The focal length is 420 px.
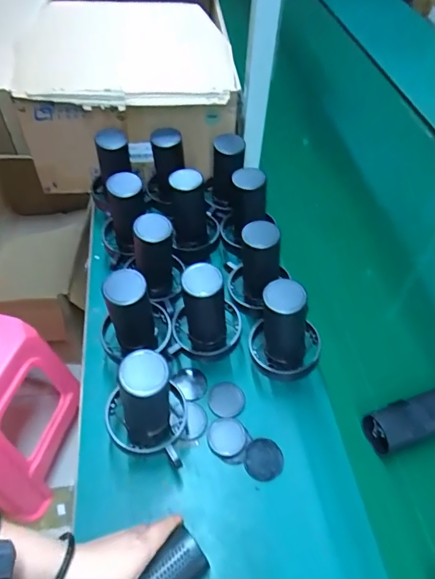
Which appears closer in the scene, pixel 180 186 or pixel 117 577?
pixel 117 577

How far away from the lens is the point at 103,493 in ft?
1.790

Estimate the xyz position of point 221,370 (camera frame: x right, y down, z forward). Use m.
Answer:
(0.006, 0.121, 0.622)

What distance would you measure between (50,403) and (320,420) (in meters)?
1.040

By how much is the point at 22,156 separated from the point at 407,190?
4.138 feet

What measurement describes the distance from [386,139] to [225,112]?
0.474 metres

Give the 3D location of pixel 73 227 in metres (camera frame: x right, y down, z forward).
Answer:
(-0.498, -0.214, 1.449)

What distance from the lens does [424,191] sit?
3.120 ft

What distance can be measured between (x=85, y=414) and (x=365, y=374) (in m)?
0.585

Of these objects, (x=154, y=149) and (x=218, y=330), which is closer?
(x=218, y=330)

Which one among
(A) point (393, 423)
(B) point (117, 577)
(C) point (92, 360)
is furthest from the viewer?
(C) point (92, 360)

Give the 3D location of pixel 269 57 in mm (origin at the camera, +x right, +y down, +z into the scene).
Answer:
(94, -416, 749)

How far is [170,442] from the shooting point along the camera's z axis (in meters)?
0.499

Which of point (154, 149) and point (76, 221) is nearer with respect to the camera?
point (154, 149)

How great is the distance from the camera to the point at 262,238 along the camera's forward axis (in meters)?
0.570

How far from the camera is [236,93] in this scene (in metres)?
0.735

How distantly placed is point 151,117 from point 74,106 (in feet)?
0.424

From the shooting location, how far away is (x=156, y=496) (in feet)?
1.736

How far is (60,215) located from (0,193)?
234 millimetres

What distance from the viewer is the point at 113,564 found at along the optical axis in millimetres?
381

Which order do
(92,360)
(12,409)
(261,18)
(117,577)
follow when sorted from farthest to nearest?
(12,409) → (261,18) → (92,360) → (117,577)

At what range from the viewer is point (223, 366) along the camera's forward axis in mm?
625

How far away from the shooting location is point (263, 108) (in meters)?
0.809
